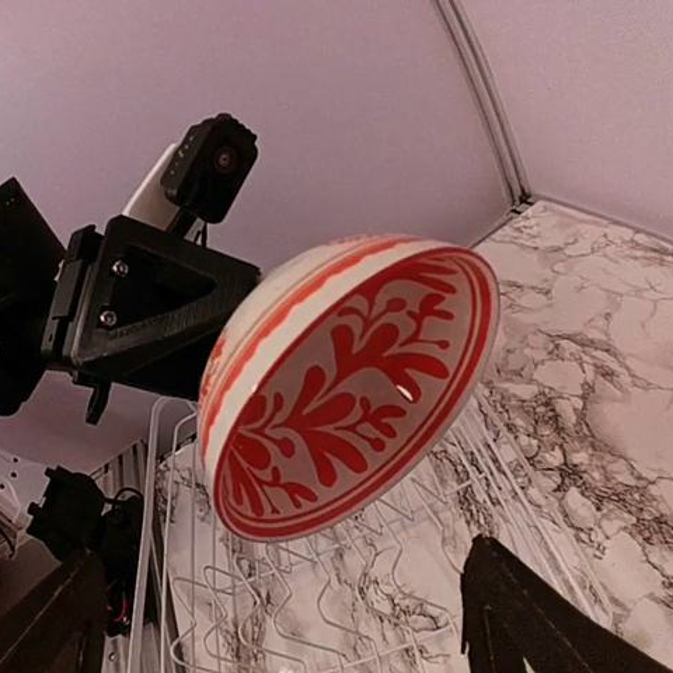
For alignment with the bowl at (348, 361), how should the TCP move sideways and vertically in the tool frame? Right 26mm; up 1mm
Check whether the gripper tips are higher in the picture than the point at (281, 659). Yes
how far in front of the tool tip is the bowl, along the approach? 93mm
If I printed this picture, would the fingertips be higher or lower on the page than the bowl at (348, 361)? Lower
